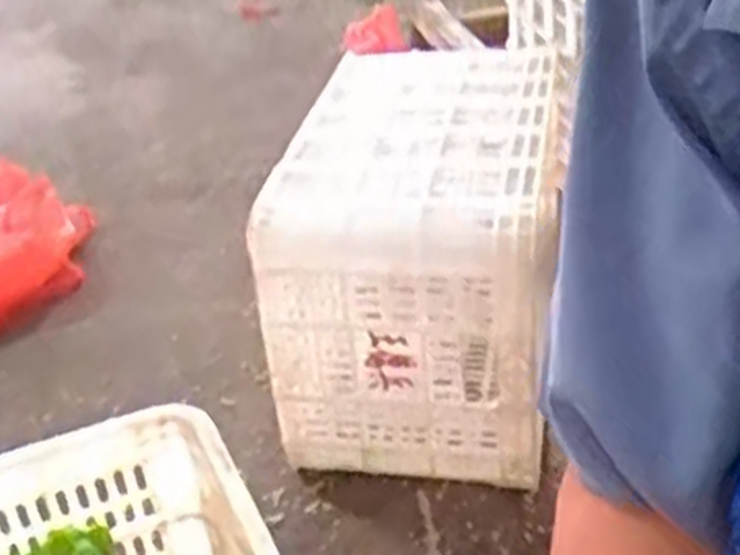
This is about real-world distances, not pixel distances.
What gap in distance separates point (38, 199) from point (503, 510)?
3.565 feet

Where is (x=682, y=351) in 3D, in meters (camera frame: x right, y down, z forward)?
(0.100, 0.024, 0.332)

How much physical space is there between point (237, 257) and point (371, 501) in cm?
66.4

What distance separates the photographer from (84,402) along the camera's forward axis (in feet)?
4.49

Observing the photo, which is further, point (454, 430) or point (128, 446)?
point (454, 430)

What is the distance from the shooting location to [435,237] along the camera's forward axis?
3.390ft

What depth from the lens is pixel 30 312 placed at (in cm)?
155.9

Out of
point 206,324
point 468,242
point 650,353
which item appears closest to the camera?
point 650,353

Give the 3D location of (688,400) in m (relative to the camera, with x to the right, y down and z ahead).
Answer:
(0.102, 0.039, 0.331)

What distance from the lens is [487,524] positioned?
3.533 feet

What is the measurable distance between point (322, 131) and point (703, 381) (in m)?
0.95

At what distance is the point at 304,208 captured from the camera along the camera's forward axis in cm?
114.5

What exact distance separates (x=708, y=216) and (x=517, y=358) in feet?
2.36

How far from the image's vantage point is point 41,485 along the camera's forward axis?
2.746 ft

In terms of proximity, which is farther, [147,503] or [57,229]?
[57,229]

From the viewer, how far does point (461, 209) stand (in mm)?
1061

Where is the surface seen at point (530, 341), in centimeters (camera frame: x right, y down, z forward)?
(16.0, 6.4, 102.9)

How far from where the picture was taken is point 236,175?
205.0 centimetres

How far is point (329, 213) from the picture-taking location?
117.2 centimetres

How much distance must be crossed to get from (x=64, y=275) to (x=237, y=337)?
13.28 inches

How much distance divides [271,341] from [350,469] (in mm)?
193

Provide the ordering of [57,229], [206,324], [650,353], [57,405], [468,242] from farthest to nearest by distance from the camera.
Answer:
1. [57,229]
2. [206,324]
3. [57,405]
4. [468,242]
5. [650,353]

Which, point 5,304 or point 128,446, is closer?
point 128,446
